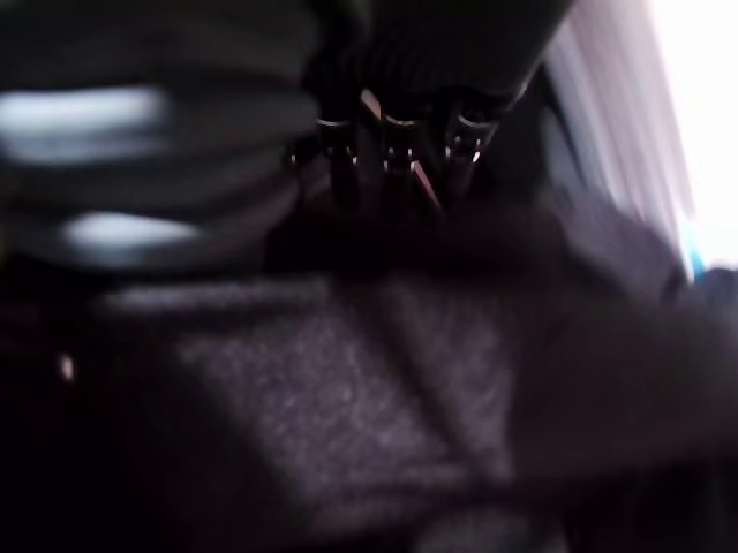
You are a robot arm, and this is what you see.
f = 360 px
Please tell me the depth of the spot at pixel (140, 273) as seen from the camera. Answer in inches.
3.2
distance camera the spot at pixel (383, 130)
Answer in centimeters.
9.9
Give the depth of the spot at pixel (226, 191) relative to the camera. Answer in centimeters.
7.0
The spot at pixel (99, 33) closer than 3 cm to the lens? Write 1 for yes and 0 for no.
0
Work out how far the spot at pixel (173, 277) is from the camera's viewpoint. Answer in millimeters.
85
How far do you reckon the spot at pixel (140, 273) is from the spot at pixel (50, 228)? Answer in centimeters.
1.8
